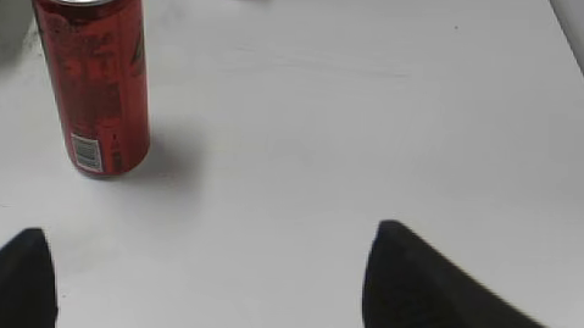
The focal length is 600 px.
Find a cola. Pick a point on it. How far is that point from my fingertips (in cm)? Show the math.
Where the fingertips would meet: pixel (213, 275), depth ≈ 12.1 cm
Cola: pixel (92, 60), depth ≈ 30.4 cm
Ahead = object depth − fingertip depth = 30.4 − 12.1 = 18.3 cm
Right of the fingertips ≈ -6.4 cm
Down from the fingertips ≈ -7.1 cm
Straight-line distance = √(ahead² + right² + down²) = √(18.3² + (-6.4)² + (-7.1)²) = 20.6 cm
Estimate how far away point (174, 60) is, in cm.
45.6
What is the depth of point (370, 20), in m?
0.496
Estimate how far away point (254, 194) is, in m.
0.382
